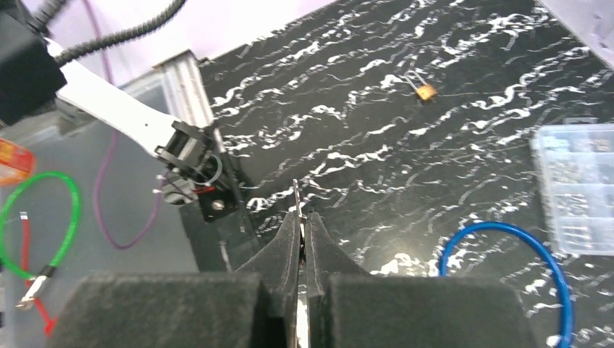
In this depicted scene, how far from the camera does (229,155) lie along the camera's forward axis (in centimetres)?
62.6

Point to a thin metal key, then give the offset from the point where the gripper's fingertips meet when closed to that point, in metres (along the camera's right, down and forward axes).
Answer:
(297, 194), offset (-0.017, 0.012, 0.411)

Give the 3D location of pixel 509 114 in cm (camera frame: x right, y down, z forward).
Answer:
(36.3, -11.3, 56.1)

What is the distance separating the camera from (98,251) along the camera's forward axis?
23.60 inches

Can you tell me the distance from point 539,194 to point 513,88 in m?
0.20

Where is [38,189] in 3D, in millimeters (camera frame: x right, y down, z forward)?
(-581, 27, 671)

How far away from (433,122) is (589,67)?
0.976 feet

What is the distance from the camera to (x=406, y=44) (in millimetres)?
650

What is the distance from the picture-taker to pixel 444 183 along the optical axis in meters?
0.54

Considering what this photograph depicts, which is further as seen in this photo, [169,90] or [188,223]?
[169,90]

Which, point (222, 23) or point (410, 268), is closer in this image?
point (410, 268)

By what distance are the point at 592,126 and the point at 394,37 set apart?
0.38 m

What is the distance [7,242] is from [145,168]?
1.045ft

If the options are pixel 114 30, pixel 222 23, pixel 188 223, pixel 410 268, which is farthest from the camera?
pixel 222 23

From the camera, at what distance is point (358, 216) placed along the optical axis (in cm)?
54.0

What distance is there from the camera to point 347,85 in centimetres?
63.8

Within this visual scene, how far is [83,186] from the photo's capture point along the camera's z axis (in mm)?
657

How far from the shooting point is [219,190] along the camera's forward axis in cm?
59.6
